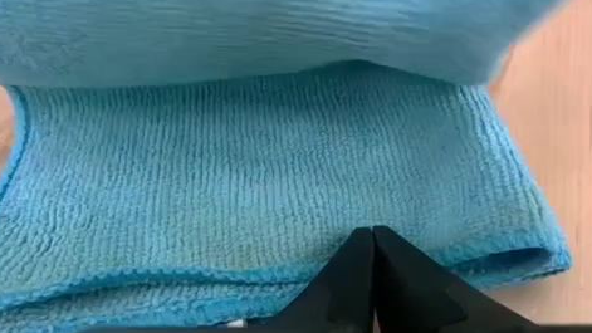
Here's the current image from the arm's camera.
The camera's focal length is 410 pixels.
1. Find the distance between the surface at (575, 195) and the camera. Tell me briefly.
Depth: 11.2cm.
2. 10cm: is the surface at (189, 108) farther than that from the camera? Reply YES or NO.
YES
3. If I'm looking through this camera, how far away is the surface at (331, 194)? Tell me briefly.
Somewhere near 11.7cm.
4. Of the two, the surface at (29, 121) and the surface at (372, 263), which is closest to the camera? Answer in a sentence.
It looks like the surface at (372, 263) is nearer.
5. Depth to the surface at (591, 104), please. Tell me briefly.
13.0cm.
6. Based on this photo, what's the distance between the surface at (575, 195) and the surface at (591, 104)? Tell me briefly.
3.9cm
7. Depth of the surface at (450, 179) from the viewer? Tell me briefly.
Depth: 10.9cm.
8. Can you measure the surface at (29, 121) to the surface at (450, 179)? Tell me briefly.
Close to 12.8cm.
